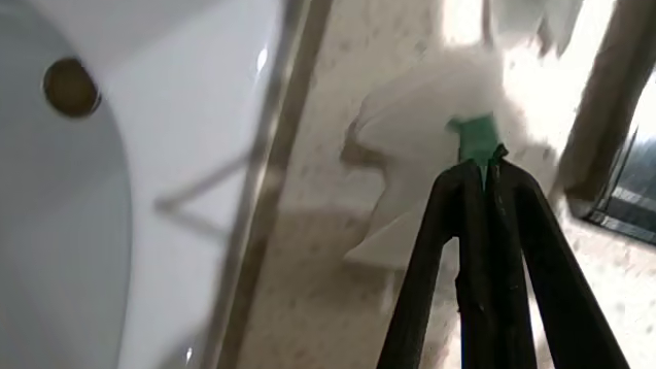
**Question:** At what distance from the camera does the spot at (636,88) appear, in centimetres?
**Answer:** around 21.6 centimetres

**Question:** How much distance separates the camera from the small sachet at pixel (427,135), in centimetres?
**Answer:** around 23.9 centimetres

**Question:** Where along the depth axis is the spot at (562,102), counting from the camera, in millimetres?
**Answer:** around 231 millimetres

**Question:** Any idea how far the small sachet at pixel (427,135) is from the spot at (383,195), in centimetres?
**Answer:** around 2.8 centimetres

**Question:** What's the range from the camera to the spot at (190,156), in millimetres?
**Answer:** around 513 millimetres

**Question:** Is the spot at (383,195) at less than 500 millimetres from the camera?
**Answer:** yes

